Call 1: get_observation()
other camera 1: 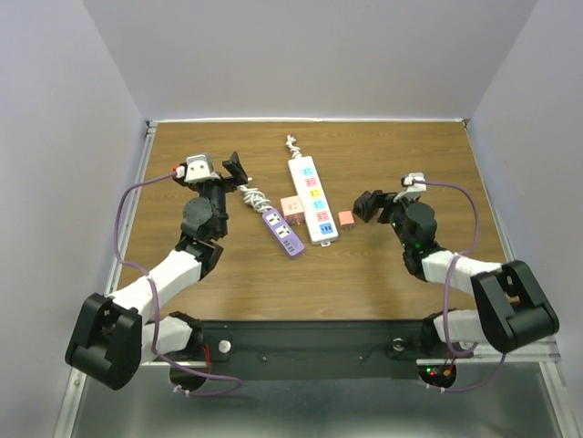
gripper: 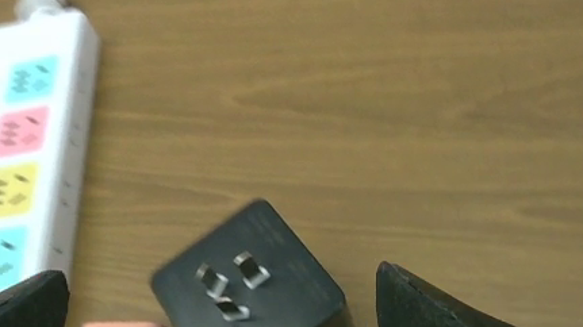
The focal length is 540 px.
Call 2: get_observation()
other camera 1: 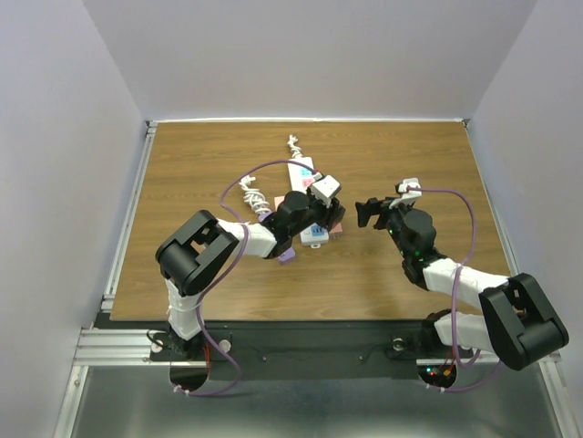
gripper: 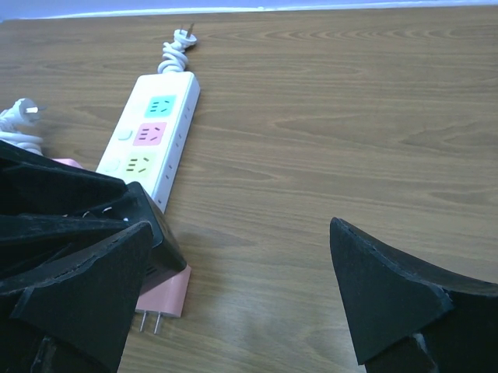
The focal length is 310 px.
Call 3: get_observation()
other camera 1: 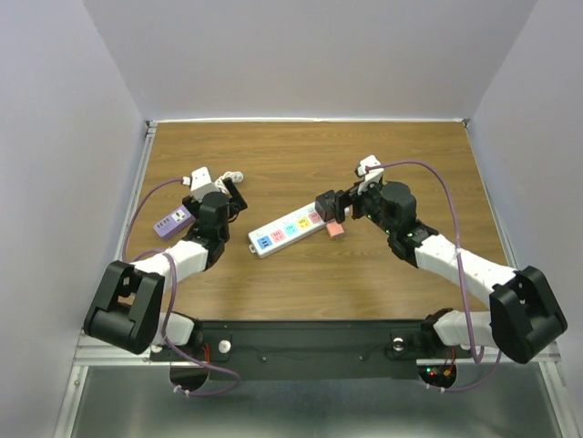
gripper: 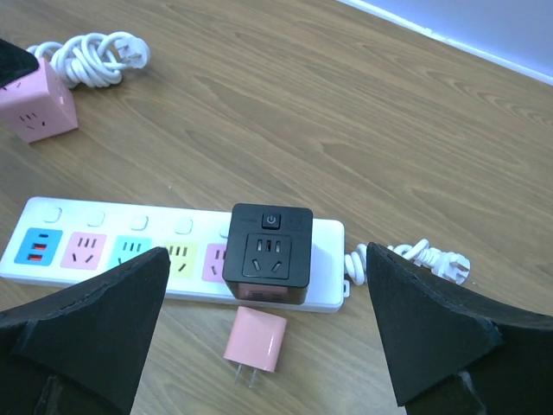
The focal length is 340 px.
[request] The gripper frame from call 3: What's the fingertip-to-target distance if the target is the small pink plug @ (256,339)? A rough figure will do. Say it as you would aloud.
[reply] Fourteen centimetres
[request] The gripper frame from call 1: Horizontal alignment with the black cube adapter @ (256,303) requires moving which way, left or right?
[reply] Right
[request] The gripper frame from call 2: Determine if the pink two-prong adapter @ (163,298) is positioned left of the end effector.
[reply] Yes
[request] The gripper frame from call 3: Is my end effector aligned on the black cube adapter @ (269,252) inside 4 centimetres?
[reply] No
